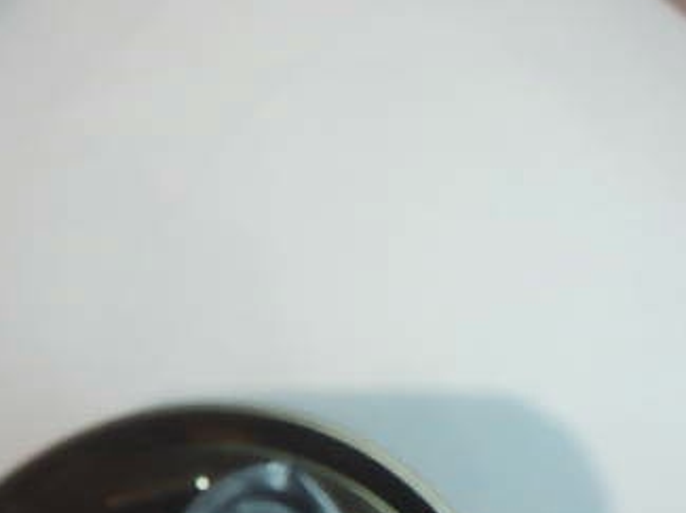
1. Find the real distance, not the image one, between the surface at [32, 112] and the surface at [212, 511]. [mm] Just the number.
133
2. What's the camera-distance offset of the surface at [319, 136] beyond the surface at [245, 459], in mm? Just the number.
101
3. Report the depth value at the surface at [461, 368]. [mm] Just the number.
163
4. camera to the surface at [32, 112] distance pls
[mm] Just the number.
193
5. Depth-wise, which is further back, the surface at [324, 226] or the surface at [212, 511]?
surface at [324, 226]
